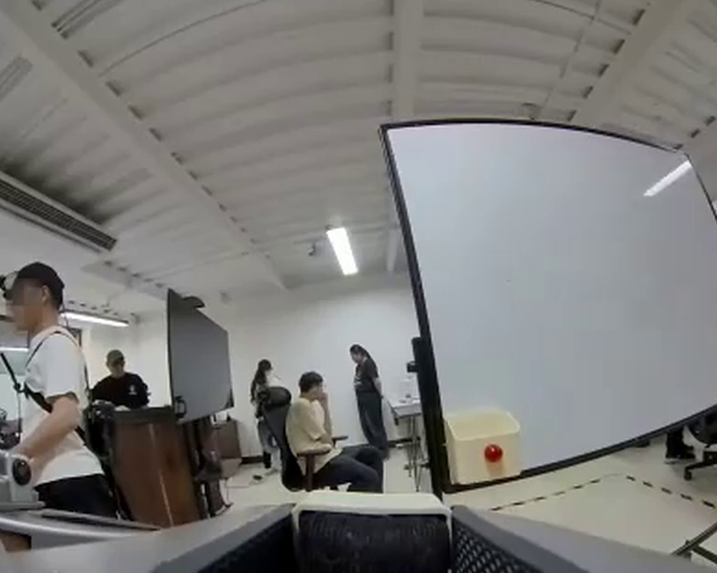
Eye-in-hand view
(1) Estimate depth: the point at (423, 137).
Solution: roughly 2.4 ft
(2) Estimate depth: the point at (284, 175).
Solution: roughly 8.4 ft
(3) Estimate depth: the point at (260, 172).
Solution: roughly 8.0 ft
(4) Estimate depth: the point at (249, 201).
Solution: roughly 9.1 ft
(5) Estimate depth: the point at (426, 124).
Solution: roughly 2.4 ft
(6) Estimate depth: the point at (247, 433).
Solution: roughly 11.7 ft
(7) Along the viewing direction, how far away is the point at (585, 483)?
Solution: roughly 4.4 ft
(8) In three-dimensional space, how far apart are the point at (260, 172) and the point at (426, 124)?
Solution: roughly 6.8 ft
